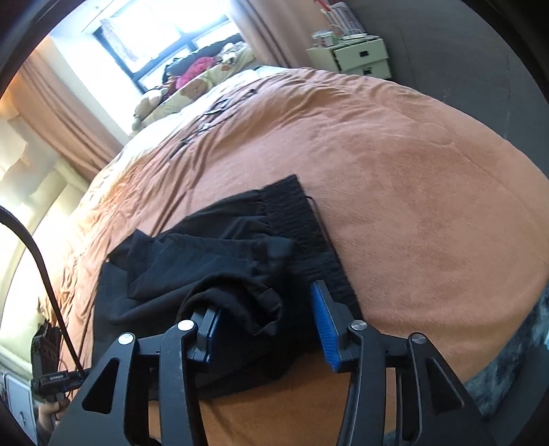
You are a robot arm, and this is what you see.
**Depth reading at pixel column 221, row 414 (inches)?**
5.7

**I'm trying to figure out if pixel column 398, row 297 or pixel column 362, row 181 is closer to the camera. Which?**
pixel column 398, row 297

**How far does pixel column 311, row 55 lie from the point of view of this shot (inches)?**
43.3

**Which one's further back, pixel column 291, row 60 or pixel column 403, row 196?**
pixel column 291, row 60

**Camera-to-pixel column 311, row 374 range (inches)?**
5.6

